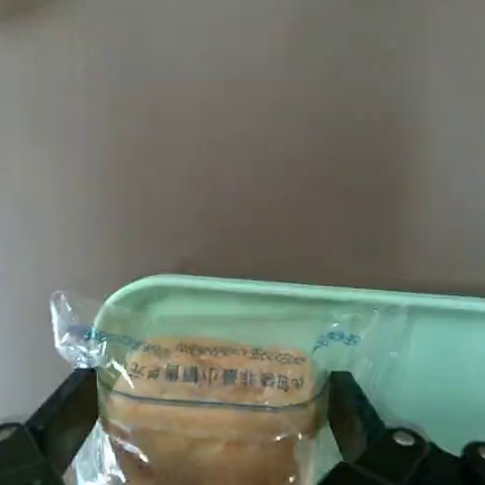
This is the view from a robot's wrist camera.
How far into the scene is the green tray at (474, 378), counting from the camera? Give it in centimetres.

around 15.2 centimeters

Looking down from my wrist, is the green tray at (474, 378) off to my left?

no

